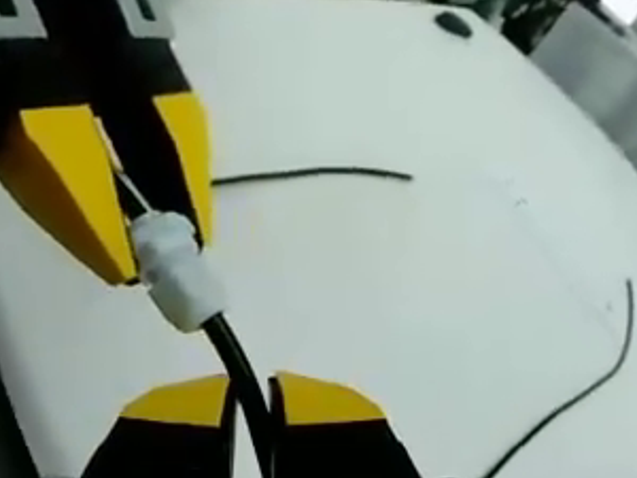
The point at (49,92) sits 3.5 inches from the camera.
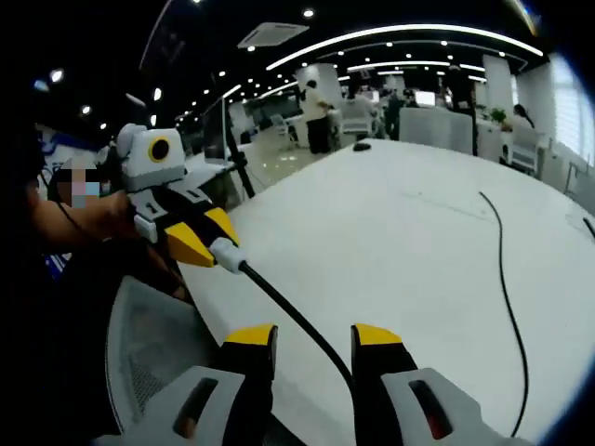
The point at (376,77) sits 100.0 inches from the camera.
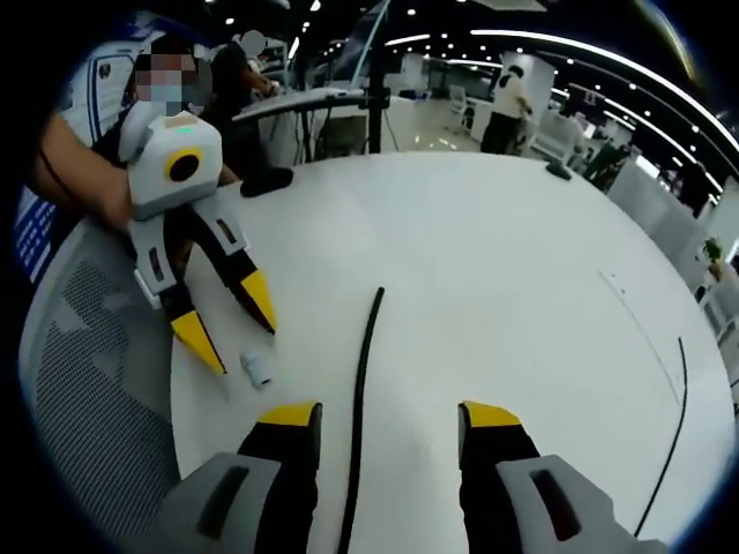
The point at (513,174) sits 19.7 inches from the camera.
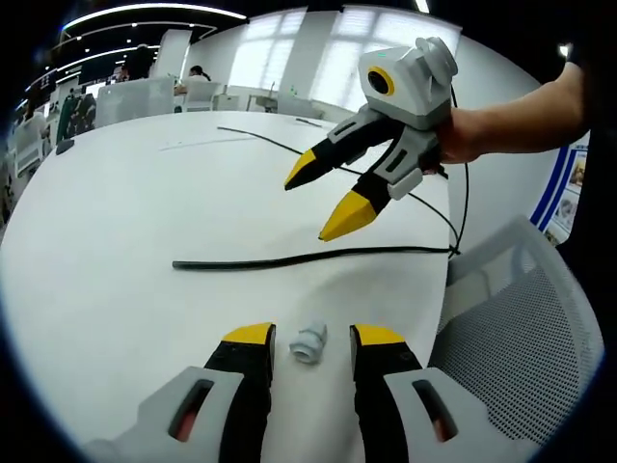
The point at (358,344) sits 3.4 inches from the camera.
